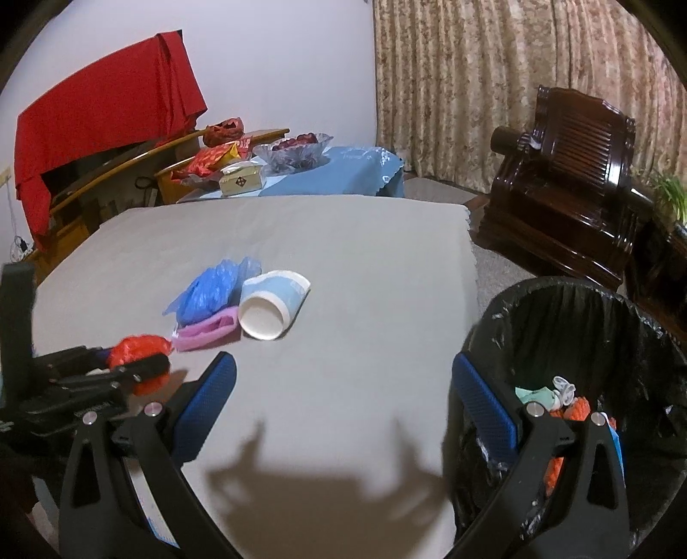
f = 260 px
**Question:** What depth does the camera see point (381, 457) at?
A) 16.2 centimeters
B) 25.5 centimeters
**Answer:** A

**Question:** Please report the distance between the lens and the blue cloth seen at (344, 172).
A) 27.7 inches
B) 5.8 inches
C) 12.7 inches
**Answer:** A

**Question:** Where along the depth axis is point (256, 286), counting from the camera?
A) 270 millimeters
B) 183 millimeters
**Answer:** A

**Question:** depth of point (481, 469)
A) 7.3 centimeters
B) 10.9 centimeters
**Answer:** B

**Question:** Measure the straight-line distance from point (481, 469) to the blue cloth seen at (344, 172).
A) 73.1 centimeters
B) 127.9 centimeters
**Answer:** A

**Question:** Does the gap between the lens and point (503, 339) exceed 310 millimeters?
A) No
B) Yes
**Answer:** A

